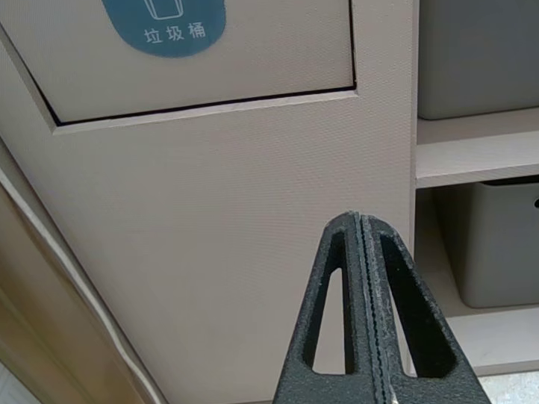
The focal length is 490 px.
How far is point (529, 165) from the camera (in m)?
0.55
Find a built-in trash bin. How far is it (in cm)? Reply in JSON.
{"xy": [530, 226], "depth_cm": 73.4}
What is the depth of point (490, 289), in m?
0.84
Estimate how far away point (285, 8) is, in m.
0.42
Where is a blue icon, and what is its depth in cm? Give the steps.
Position in the image: (165, 10)
Edges: (108, 16), (225, 16)
Span in pixels = 225 - 108 = 117 px
Real span ≈ 9.9 cm
Depth = focal length × real span / span in pixels = 490 × 9.9 / 117 = 41.5 cm
